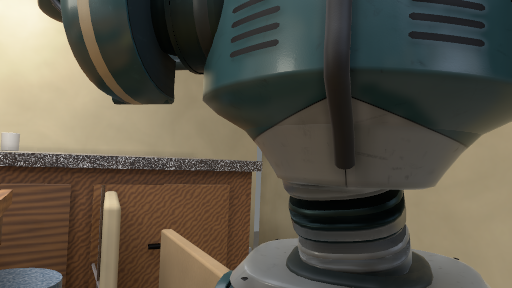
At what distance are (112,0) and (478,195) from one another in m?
1.940

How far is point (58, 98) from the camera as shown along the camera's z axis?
2.942m

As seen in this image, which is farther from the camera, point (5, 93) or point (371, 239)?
point (5, 93)

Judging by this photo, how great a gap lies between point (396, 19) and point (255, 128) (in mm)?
154

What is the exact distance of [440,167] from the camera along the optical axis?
327mm

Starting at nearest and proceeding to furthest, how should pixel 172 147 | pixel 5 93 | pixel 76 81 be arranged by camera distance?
pixel 5 93 → pixel 76 81 → pixel 172 147

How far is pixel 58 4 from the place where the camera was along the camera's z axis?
37.4 cm

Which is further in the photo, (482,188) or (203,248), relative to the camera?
(203,248)

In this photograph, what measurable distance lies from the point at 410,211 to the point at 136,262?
1484 millimetres

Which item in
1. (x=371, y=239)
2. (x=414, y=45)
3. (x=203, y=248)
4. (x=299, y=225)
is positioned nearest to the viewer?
(x=414, y=45)

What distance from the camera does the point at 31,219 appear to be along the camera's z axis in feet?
5.772

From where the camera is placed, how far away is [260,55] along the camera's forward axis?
0.919 feet

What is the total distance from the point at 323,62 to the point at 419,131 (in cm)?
9.8

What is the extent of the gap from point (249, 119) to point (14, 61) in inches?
120.90

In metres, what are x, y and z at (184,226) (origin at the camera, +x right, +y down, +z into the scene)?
(-0.376, 0.434, 2.073)

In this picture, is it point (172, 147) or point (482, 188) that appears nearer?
point (482, 188)

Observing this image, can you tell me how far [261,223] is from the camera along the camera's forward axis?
374.4 cm

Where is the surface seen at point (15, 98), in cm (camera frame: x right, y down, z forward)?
(-172.0, -32.5, 281.8)

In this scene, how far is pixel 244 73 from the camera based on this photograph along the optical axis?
29.3 cm

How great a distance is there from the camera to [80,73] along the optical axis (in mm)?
3012

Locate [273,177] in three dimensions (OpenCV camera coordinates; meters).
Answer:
(0.159, 0.305, 3.583)

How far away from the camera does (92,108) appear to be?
3047 mm

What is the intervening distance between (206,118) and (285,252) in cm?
301.0
